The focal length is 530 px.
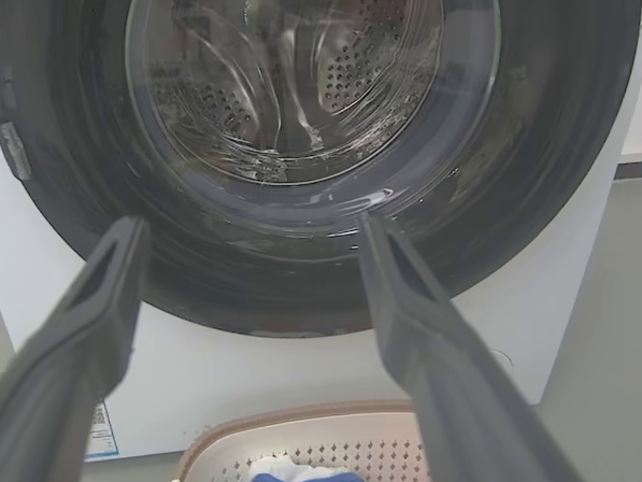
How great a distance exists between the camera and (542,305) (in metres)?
0.617

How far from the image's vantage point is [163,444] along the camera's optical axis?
24.74 inches

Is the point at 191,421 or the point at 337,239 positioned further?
the point at 191,421

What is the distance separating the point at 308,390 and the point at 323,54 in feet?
1.220

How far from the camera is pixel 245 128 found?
0.473 m

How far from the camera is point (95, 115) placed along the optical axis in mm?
390

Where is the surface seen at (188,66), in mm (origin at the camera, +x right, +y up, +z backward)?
(-111, 146, -423)

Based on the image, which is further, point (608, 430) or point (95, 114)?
point (608, 430)

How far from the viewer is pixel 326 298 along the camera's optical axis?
50.2 centimetres

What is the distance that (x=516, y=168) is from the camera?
18.23 inches

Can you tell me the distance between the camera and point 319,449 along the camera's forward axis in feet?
1.877

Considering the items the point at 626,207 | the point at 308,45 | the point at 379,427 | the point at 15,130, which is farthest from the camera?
the point at 626,207

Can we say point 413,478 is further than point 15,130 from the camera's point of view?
Yes

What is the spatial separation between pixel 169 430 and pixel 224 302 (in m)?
0.224

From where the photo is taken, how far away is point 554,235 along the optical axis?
560 mm

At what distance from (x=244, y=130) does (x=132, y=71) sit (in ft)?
0.373

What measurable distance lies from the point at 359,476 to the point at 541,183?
344 mm

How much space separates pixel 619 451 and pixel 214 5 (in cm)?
70.3

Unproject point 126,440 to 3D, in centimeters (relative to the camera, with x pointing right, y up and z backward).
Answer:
(-22.7, -23.2, -61.4)

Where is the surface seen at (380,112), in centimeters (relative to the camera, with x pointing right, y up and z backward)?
(5.4, 12.1, -49.5)

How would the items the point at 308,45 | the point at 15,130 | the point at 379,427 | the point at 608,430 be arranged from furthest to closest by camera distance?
1. the point at 608,430
2. the point at 379,427
3. the point at 308,45
4. the point at 15,130

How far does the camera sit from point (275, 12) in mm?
416

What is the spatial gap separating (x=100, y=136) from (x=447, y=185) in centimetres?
30.1
